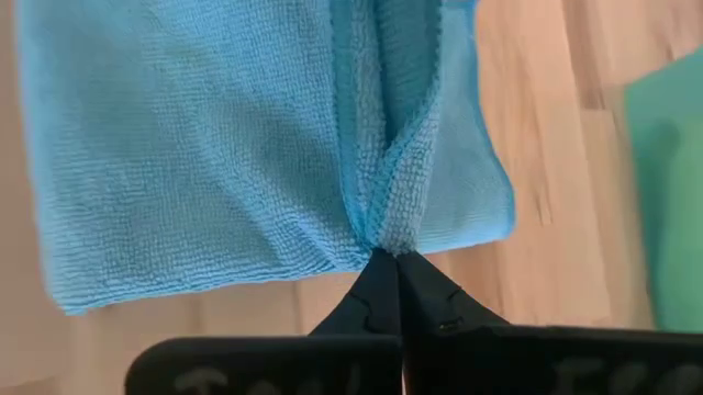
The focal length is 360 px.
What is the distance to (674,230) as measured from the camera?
25.6 cm

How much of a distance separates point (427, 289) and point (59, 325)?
0.481 ft

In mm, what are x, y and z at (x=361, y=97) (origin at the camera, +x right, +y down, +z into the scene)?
(3, -34, 119)

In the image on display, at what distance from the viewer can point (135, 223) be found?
139 millimetres

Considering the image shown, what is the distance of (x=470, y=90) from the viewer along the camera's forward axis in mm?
205

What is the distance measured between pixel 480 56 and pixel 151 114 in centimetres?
19.5

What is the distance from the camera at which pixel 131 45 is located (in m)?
0.147

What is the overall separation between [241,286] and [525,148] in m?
0.196

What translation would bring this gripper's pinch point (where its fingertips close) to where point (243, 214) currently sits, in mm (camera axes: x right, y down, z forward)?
(-56, -12, 41)

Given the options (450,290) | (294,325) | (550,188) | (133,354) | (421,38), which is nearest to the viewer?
(450,290)

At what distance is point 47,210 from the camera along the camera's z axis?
13.3 centimetres

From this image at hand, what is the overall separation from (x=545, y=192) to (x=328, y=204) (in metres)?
0.167

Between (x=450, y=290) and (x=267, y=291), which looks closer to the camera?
(x=450, y=290)

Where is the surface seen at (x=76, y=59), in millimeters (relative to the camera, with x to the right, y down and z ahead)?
(-109, -55, 140)

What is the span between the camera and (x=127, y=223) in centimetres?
13.8

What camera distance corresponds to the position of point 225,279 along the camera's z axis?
146 millimetres

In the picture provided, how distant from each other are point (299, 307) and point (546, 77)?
0.751 ft

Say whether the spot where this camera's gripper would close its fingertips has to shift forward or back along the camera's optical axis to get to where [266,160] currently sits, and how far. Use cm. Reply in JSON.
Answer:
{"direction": "forward", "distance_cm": 4.1}

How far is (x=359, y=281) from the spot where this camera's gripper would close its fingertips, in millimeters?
30

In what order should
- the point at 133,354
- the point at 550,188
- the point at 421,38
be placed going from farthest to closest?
the point at 550,188
the point at 133,354
the point at 421,38

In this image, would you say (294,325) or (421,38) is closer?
(421,38)

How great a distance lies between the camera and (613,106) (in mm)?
276

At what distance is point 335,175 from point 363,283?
8.0 centimetres

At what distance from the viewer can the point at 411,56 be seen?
0.120 meters

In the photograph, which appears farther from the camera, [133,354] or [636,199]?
[636,199]

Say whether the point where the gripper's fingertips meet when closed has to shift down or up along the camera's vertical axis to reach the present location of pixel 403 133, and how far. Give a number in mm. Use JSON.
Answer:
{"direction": "up", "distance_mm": 39}

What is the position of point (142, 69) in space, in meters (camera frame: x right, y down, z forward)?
(-0.088, -0.054, 0.148)
